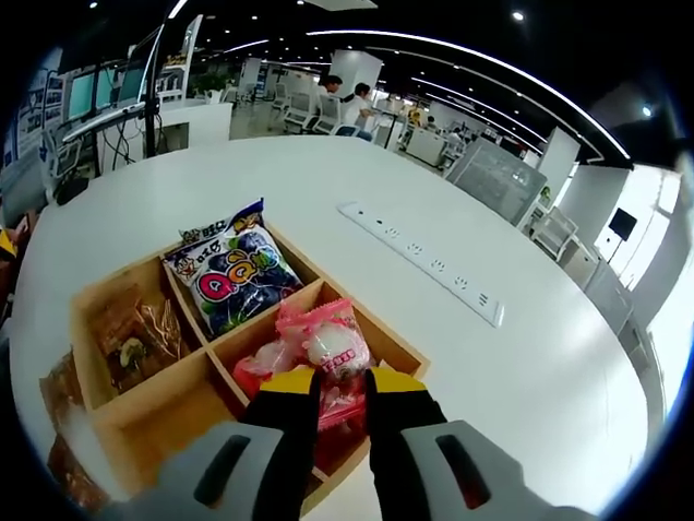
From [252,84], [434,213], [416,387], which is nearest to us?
[416,387]

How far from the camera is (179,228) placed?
0.233 metres

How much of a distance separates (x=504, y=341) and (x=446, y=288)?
111 millimetres

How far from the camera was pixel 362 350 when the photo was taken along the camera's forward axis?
118 mm

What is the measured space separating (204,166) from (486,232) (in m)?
0.663

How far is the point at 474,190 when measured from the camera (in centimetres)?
97.0

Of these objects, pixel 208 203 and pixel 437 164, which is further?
pixel 437 164

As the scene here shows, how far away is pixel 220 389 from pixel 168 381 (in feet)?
0.132

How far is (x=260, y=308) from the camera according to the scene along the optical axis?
15.6cm

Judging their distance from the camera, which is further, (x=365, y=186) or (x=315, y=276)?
(x=365, y=186)

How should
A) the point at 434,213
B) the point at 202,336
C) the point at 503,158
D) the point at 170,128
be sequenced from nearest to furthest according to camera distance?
the point at 202,336, the point at 434,213, the point at 503,158, the point at 170,128

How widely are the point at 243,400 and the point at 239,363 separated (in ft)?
0.082

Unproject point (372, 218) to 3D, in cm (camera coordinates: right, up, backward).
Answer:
(4.1, 6.7, -36.6)

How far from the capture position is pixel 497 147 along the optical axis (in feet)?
2.866

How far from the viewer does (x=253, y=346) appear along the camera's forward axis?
141 mm

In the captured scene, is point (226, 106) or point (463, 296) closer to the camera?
point (463, 296)

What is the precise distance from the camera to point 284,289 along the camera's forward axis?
0.562 feet

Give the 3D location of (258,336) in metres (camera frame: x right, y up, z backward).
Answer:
(-0.059, -0.051, -0.140)

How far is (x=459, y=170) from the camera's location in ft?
3.359

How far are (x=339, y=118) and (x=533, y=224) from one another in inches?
109.96

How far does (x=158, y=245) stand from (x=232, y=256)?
15.1 centimetres

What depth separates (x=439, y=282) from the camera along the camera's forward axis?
0.947 feet

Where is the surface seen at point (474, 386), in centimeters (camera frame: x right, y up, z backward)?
(12.8, -12.4, -17.9)
